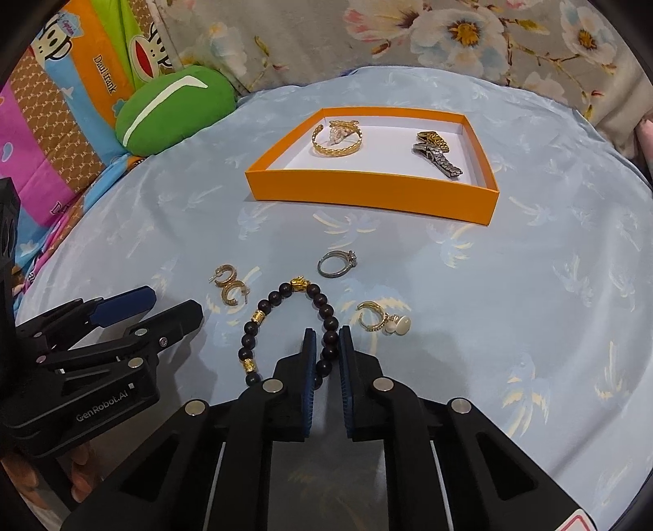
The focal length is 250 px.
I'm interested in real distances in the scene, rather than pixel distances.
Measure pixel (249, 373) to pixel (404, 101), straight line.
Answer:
~0.480 m
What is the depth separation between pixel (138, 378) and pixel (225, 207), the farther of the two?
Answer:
~0.161 m
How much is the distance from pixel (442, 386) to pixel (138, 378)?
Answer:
~0.132 m
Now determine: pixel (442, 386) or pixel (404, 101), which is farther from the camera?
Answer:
Pixel (404, 101)
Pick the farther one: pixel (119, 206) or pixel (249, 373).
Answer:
Pixel (119, 206)
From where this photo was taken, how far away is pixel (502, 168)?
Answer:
~0.215 m
